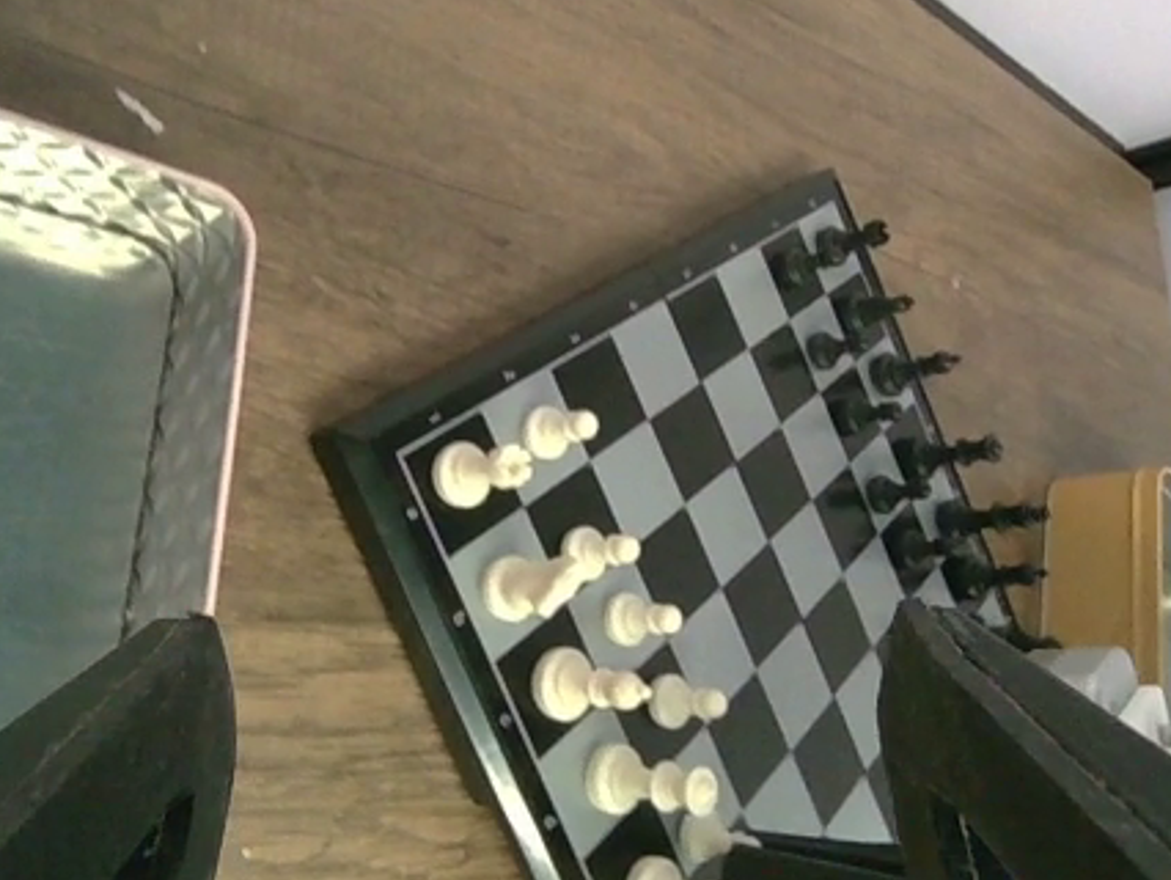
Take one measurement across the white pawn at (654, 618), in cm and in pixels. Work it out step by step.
Physical size ≈ 2.4 cm
Opposite edges: (606, 618), (683, 618)
Apparent size = 683 − 606 = 77 px
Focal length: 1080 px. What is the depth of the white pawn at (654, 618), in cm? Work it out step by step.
Depth = focal length × physical size ÷ apparent size = 1080 × 2.4 ÷ 77 = 33.7 cm
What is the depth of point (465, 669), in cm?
29.3
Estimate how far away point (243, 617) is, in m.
0.27
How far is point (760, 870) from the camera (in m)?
0.31
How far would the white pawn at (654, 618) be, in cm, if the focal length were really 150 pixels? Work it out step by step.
Depth = focal length × physical size ÷ apparent size = 150 × 2.4 ÷ 77 = 4.7 cm
